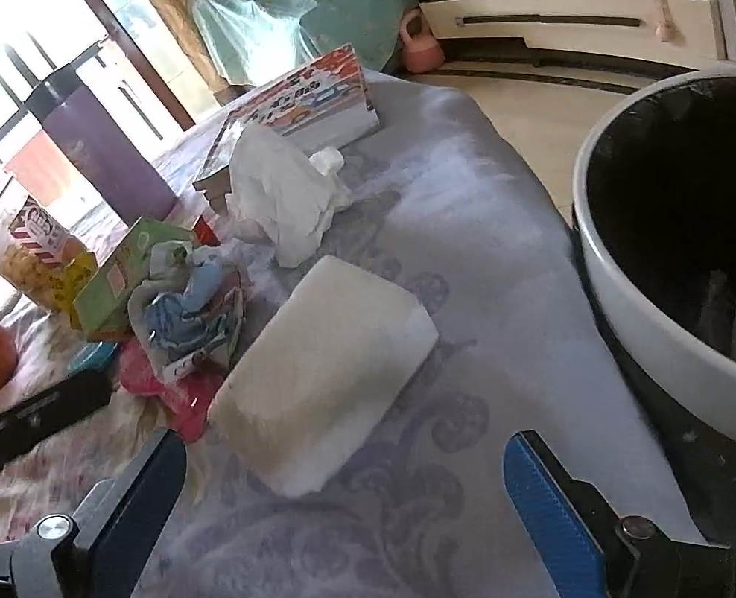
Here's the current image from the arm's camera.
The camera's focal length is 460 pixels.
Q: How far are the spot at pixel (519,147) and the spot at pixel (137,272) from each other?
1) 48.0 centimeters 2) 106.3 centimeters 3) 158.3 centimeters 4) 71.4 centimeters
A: 2
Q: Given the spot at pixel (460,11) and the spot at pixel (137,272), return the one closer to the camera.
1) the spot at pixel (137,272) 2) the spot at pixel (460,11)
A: 1
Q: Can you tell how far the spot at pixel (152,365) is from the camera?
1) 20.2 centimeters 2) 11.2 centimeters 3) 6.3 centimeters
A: 1
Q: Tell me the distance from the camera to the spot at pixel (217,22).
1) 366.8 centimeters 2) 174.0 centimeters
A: 2
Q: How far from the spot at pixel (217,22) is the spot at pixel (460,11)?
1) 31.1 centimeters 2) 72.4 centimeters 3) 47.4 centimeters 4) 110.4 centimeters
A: 4
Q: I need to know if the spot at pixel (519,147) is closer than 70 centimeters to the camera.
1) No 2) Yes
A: 1
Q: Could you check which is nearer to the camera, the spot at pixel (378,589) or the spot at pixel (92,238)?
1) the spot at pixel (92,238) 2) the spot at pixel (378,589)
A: 2
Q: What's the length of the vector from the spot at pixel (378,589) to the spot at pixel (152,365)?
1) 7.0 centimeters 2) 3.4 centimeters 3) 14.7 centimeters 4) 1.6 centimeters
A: 3
